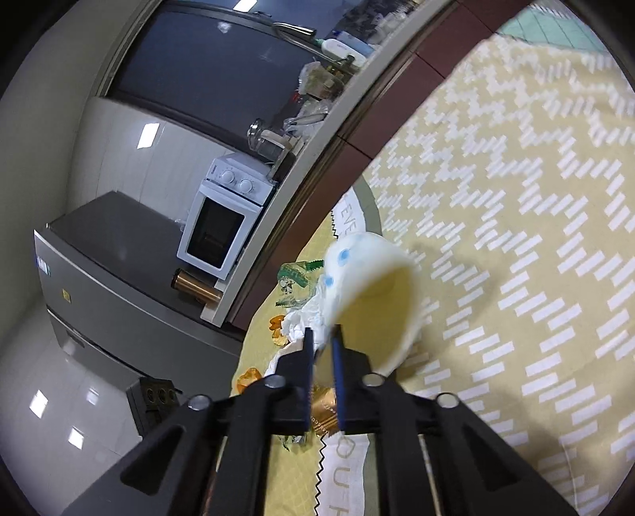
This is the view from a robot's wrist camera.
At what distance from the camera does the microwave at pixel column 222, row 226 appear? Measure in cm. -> roughly 86.8 cm
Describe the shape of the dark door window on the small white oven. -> It is roughly rectangular.
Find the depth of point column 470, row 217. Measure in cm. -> roughly 13.2 cm
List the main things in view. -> Black gripper, white cup with blue dots, patterned cloth, wrappers, small white oven, grey fridge, counter, window
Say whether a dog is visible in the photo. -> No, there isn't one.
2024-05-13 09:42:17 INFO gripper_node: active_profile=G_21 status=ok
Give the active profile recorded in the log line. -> G_21
